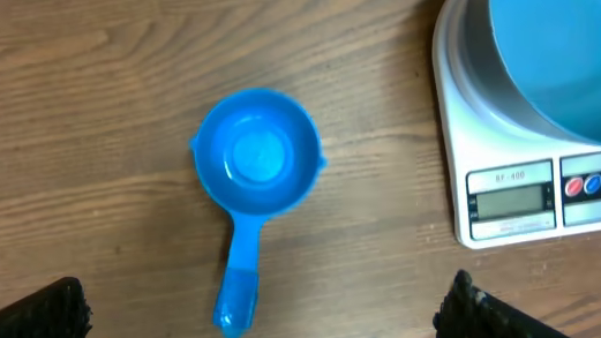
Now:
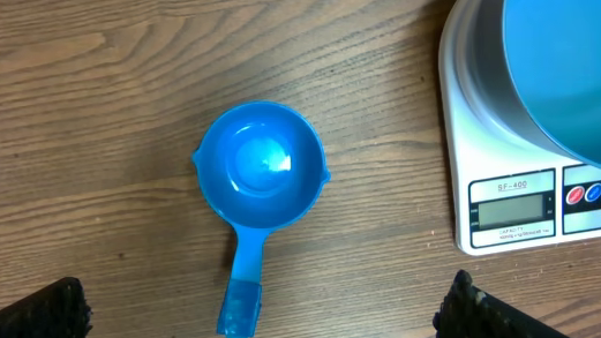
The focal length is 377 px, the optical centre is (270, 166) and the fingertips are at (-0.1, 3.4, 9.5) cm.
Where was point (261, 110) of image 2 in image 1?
[257, 98]
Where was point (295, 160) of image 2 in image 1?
[292, 149]
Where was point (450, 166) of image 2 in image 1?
[447, 158]
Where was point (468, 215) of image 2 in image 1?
[467, 206]
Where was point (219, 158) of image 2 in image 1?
[215, 148]
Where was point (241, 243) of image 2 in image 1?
[237, 231]
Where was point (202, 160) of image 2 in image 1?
[199, 150]
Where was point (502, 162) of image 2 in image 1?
[499, 151]
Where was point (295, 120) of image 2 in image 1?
[291, 107]
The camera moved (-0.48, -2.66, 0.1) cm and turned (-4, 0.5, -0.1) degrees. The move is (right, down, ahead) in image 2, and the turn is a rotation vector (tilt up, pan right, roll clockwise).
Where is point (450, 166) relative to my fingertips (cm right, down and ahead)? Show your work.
Same point in image 1: (447, 158)
Lens distortion: small
Without the rotation = (447, 158) rotated by (4, -0.5, 0.1) degrees = (444, 132)
Shift in y = 132 - 166 = -34 px
Pixels from centre = 132 - 166 = -34 px
Depth = (focal length · move down - pixels from centre · move ahead) / shift = (377 · (-2.66) - (-34) · 0.1) / (-34) = (-1002.82 - (-3.4)) / (-34) = -999.42 / (-34) = 29.4 cm
Right of the camera = (x - centre x) · depth / focal length = (450 - 270) · 29.4 / 377 = 14.0 cm
Down from the camera = (y - centre y) · depth / focal length = (166 - 166) · 29.4 / 377 = 0.0 cm
From the fingertips = (right, down, depth) - fingertips = (14.0, 0.0, 29.4) - (-0.1, 3.4, 9.5) = (14.1, -3.4, 19.9) cm
Between the fingers? no
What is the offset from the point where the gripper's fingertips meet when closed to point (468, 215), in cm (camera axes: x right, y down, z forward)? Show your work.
Same point in image 1: (467, 206)
Lens distortion: small
Without the rotation = (467, 206) rotated by (4, -0.5, 0.1) degrees = (462, 180)
Shift in y = 180 - 215 = -35 px
Pixels from centre = 180 - 166 = 14 px
Depth = (focal length · move down - pixels from centre · move ahead) / shift = (377 · (-2.66) - 14 · 0.1) / (-35) = (-1002.82 - 1.4) / (-35) = -1004.22 / (-35) = 28.7 cm
Right of the camera ≈ 15.3 cm
Down from the camera ≈ 3.7 cm
From the fingertips = (right, down, depth) - fingertips = (15.3, 3.7, 28.7) - (-0.1, 3.4, 9.5) = (15.4, 0.3, 19.2) cm
Between the fingers? no
